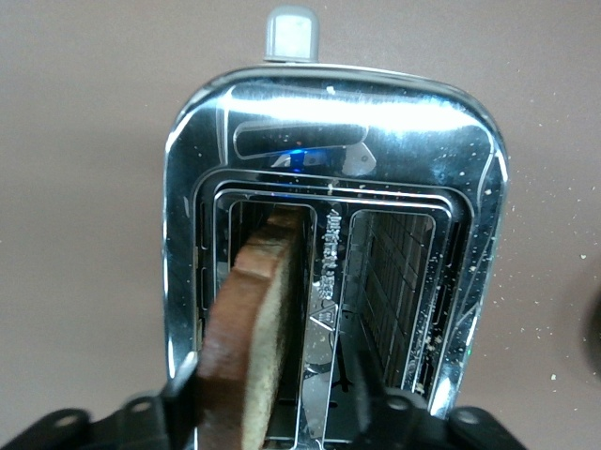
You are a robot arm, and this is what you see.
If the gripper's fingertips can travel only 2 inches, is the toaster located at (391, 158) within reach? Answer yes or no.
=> No
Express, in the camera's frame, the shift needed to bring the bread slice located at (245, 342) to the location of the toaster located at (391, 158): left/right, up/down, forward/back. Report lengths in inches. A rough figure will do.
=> 2 inches to the right, 3 inches up, 1 inch forward
